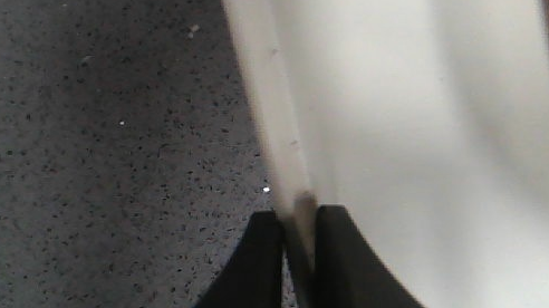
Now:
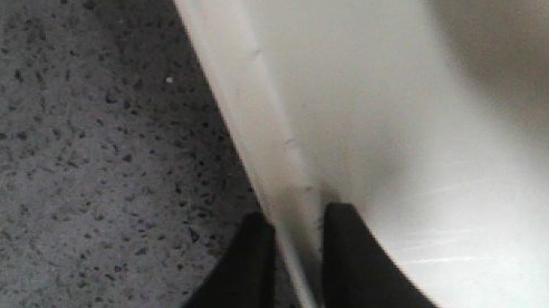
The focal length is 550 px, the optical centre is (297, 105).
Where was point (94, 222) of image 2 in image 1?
[61, 206]
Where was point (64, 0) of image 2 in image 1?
[67, 76]
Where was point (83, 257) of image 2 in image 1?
[49, 229]
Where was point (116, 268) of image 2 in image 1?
[71, 236]
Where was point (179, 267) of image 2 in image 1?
[113, 233]
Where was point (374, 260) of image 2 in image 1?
on the gripper
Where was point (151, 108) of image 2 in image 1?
[109, 137]
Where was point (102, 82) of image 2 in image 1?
[81, 121]
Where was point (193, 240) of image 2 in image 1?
[124, 216]
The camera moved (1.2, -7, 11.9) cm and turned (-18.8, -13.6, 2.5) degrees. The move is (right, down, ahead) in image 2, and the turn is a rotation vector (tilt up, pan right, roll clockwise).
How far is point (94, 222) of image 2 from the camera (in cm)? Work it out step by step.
Same point in image 1: (61, 206)
Lens distortion: small
Without the rotation = (61, 206) rotated by (18.8, 13.6, -2.5) degrees = (206, 29)
Disparity in y = 29 - 222 = -193 px
Pixels from centre = 29 - 105 = -76 px
Depth = (focal length × move down - pixels from centre × move ahead) / disparity = (550 × (-7) - (-76) × 11.9) / (-193) = (-3850 - (-904.4)) / (-193) = -2945.6 / (-193) = 15.3 cm
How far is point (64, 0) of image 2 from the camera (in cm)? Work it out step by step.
Same point in image 1: (67, 76)
Lens distortion: small
Without the rotation = (67, 76) rotated by (18.8, 13.6, -2.5) degrees = (195, -99)
Disparity in x = 195 - 64 = 131 px
Pixels from centre = 195 - 297 = -102 px
Depth = (focal length × move right - pixels from centre × move ahead) / disparity = (550 × 1.2 - (-102) × 11.9) / 131 = (660 - (-1213.8)) / 131 = 1873.8 / 131 = 14.3 cm
